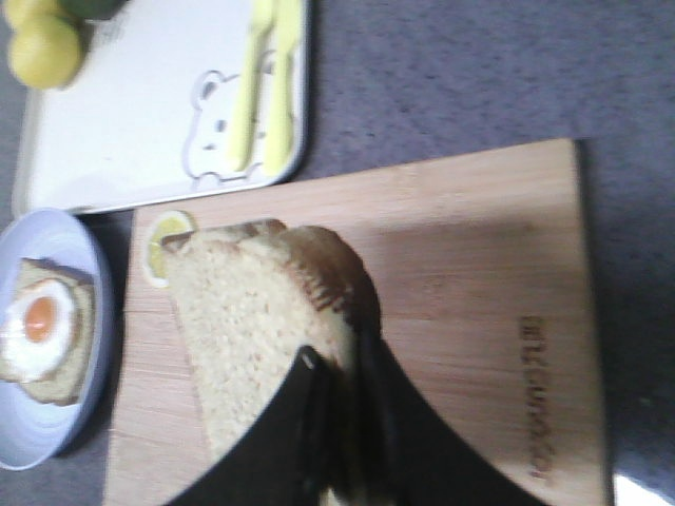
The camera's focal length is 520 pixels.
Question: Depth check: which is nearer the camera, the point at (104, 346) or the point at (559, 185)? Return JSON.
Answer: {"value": "point at (559, 185)"}

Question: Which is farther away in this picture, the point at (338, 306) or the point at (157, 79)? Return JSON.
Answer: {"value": "point at (157, 79)"}

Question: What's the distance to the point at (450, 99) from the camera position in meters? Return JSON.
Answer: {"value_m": 0.304}

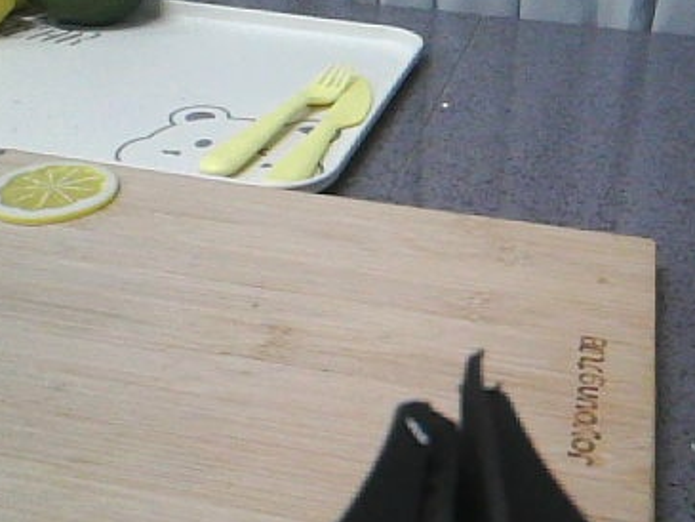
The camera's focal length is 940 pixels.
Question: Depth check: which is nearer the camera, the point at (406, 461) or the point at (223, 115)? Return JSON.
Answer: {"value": "point at (406, 461)"}

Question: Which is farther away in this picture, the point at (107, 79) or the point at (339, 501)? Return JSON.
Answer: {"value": "point at (107, 79)"}

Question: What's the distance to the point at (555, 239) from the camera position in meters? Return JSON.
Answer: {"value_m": 0.423}

